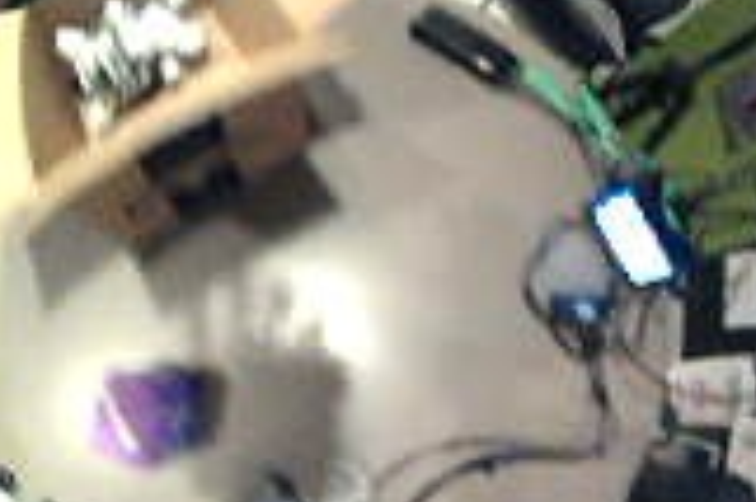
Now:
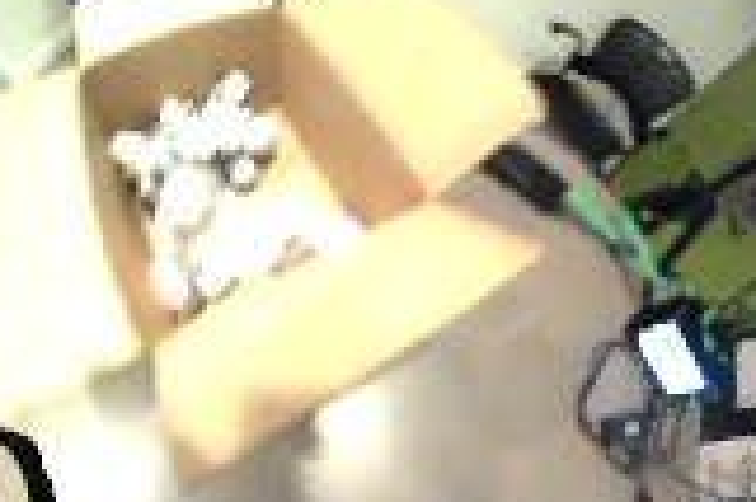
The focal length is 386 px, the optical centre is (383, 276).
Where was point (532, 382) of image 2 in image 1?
[469, 250]
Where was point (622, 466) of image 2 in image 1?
[573, 351]
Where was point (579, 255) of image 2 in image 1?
[536, 136]
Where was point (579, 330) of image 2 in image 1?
[529, 207]
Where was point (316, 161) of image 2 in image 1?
[243, 38]
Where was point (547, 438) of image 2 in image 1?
[483, 310]
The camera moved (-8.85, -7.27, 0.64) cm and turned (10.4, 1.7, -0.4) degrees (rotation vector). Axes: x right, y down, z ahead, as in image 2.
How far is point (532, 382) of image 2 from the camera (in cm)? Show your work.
In image 1: (469, 250)
Lens distortion: too large to triangulate
Depth ≈ 40.8 cm
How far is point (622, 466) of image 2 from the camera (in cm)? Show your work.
In image 1: (573, 351)
Lens distortion: too large to triangulate
Depth ≈ 39.2 cm
